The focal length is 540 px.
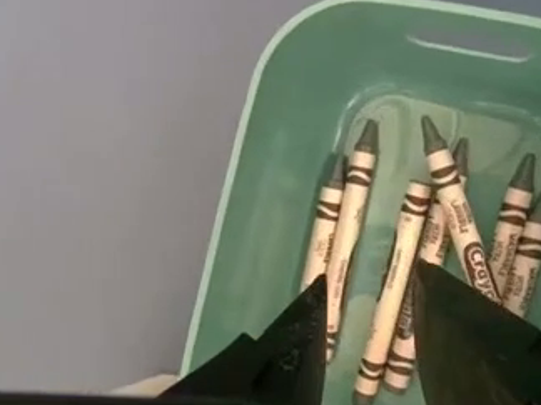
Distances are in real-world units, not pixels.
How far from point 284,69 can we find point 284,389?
110 mm

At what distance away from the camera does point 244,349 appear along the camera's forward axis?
0.07 meters

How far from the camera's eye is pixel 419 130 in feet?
0.60

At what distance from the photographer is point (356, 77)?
0.18 meters

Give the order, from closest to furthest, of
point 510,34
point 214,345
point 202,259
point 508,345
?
point 508,345 < point 510,34 < point 214,345 < point 202,259

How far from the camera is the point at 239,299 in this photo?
6.81 inches

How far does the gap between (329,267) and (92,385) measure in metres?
0.12

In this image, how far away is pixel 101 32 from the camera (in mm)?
235

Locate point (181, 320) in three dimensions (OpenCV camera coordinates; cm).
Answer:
(-3.6, 4.8, 22.4)

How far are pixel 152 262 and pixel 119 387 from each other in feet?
0.18

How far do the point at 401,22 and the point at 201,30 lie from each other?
0.334 ft

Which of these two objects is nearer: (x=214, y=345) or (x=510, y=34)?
(x=510, y=34)

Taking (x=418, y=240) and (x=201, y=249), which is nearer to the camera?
(x=418, y=240)

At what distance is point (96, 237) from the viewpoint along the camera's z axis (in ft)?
0.78

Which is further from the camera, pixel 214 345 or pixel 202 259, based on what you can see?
pixel 202 259

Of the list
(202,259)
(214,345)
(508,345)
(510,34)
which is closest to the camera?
(508,345)

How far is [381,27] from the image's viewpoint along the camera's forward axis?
0.15m

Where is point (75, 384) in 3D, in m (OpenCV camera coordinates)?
(-0.084, 0.079, 0.241)

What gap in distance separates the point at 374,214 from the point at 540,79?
0.07 metres

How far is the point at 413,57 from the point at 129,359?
0.544ft

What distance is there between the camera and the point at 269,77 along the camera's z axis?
14.9 cm

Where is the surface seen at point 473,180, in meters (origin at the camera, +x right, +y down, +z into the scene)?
(0.069, -0.007, 0.179)

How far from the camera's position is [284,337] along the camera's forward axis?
7.3cm
